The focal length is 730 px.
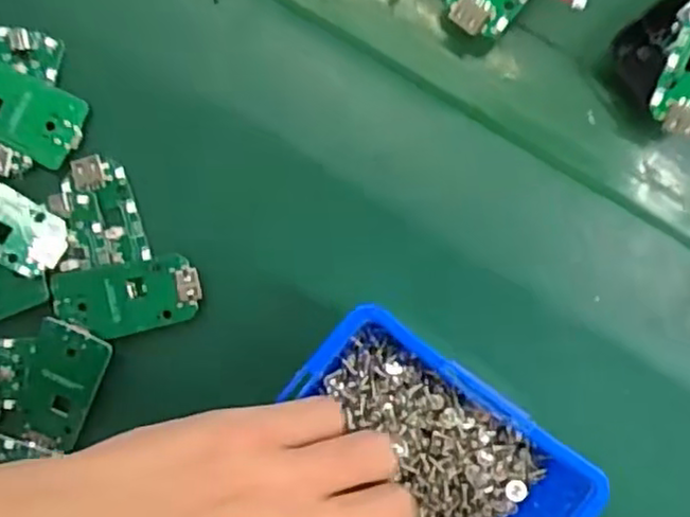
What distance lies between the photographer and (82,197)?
0.316 meters

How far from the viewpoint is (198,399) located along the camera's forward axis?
0.315 meters

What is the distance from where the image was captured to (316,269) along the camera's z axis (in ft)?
1.025

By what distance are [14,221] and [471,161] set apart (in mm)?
198

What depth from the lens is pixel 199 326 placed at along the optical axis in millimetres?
315

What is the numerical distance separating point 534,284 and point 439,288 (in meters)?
0.041

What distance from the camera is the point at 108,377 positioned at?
316 millimetres

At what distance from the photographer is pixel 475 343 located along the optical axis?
0.306m

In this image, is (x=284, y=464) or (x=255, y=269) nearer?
(x=284, y=464)

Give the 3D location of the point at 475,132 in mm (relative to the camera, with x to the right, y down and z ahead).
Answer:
(57, -54, 317)

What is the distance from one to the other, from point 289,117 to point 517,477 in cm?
17.7

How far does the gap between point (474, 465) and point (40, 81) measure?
9.62 inches

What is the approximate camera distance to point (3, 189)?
0.315 metres

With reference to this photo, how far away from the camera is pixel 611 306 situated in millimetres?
311

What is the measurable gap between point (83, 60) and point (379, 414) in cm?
20.0

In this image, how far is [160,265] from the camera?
0.310 meters

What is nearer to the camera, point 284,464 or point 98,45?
point 284,464

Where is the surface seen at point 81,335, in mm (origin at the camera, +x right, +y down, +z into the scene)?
(-112, 33, 309)

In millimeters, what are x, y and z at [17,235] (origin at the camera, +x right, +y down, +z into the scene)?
(-140, -10, 313)

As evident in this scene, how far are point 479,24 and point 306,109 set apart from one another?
0.080 metres
